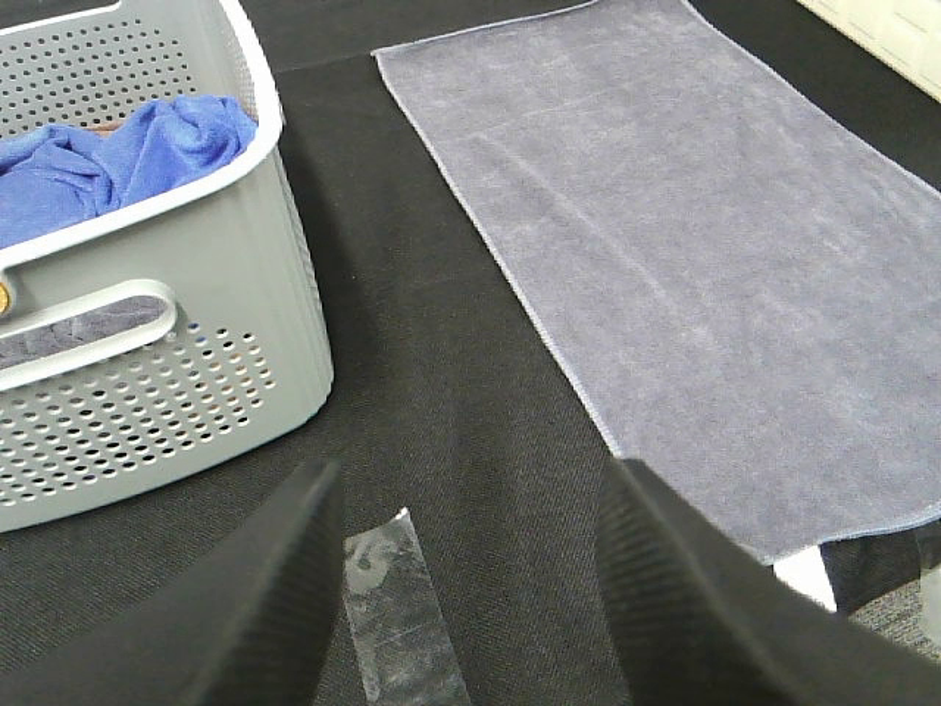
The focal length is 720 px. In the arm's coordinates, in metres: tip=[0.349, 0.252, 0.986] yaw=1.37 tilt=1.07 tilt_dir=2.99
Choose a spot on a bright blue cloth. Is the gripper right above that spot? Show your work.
Bright blue cloth: pixel (119, 155)
Spot straight below the gripper: below the image
Offset right in the image ≈ -0.236 m
Offset up in the image ≈ 0.337 m
Image right, in the arm's axes = (cos(yaw), sin(yaw)) = (cos(1.37), sin(1.37)) = (0.199, 0.980)
Image up, in the arm's axes = (-sin(yaw), cos(yaw)) = (-0.980, 0.199)
Move = offset right · image right + offset up · image up = -0.236 · (0.199, 0.980) + 0.337 · (-0.980, 0.199) = (-0.377, -0.164) m
New position = tip + move = (0.349, 0.252) + (-0.377, -0.164) = (-0.028, 0.088) m
Distance to move = √((-0.377)² + (-0.164)²) = 0.411 m
Lined up (within 0.02 m)? 0.411 ≥ 0.02, so no
